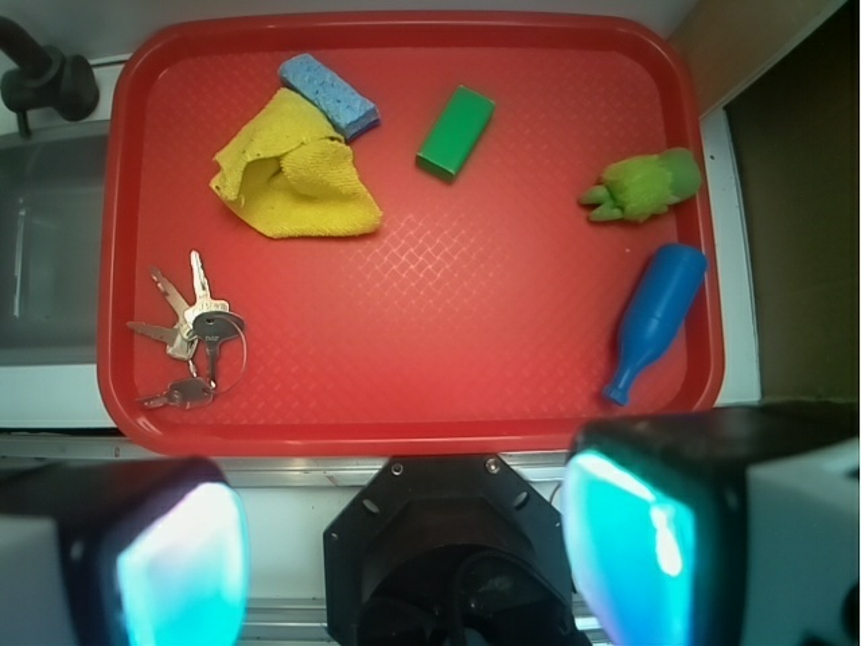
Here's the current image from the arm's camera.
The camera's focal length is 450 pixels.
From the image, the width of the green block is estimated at 31 millimeters.
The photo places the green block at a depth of 293 millimeters.
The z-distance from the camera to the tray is 295 millimeters.
